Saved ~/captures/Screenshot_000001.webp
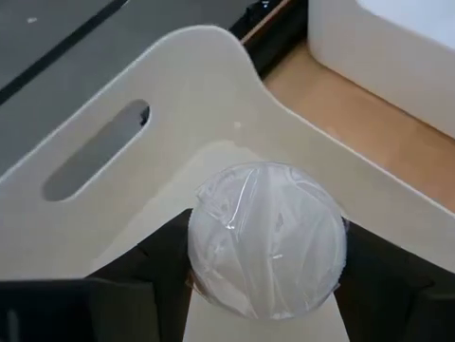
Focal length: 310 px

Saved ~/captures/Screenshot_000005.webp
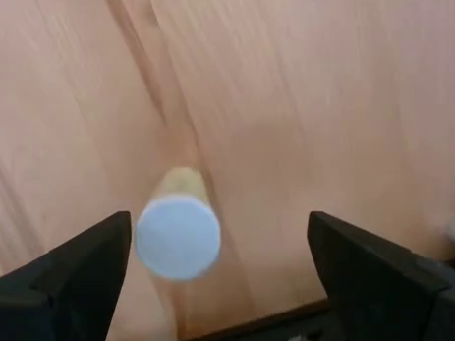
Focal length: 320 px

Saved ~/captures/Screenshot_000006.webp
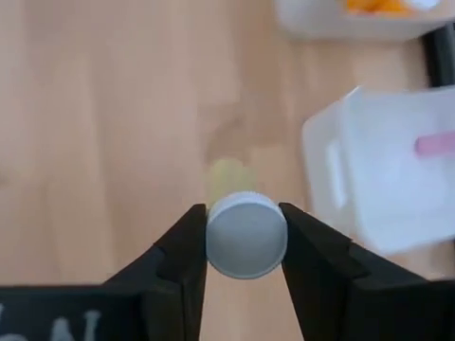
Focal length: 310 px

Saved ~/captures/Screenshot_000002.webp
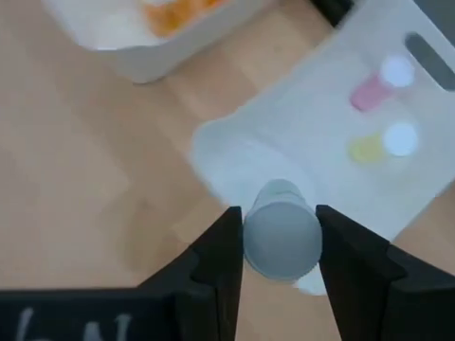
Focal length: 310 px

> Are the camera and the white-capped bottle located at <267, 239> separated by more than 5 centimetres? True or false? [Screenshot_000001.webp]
True.
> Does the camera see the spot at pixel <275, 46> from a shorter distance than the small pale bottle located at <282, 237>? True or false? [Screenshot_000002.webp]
False.
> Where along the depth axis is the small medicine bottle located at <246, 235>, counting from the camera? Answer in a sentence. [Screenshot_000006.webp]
The camera's distance to the small medicine bottle located at <246, 235> comes out to 9 centimetres.
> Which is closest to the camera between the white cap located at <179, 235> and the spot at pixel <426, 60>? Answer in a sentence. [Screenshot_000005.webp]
Out of the white cap located at <179, 235> and the spot at pixel <426, 60>, closest to the camera is the white cap located at <179, 235>.
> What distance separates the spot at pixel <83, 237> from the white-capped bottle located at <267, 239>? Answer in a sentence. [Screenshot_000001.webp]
The segment joining the spot at pixel <83, 237> and the white-capped bottle located at <267, 239> has a length of 10 centimetres.
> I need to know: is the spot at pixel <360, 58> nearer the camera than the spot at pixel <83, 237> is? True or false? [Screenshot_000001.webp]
False.
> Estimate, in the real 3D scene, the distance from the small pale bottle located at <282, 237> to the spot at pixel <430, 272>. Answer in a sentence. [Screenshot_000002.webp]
distance from the small pale bottle located at <282, 237> to the spot at pixel <430, 272> is roughly 4 centimetres
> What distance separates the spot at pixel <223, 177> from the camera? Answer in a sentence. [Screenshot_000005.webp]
The depth at the spot at pixel <223, 177> is 15 centimetres.
